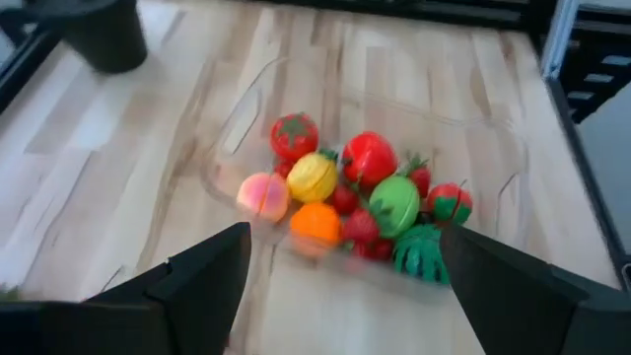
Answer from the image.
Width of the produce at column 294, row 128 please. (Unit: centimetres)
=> 5.4
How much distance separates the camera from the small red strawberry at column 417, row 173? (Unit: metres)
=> 0.347
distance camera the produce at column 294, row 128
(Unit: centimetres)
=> 34.4
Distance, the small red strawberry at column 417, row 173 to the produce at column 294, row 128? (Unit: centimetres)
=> 14.2
